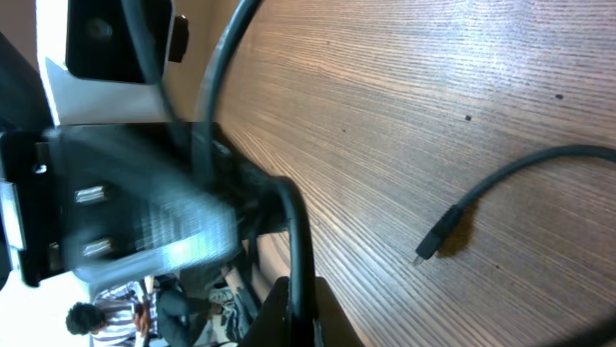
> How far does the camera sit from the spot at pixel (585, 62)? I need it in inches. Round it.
7 in
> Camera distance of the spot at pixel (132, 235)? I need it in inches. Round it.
5 in
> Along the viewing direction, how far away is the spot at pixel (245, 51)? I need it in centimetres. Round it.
54 cm
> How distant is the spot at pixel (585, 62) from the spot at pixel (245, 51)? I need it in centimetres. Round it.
47 cm
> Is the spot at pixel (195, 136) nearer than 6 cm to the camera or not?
no
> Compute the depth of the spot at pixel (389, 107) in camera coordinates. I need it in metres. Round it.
0.28 m
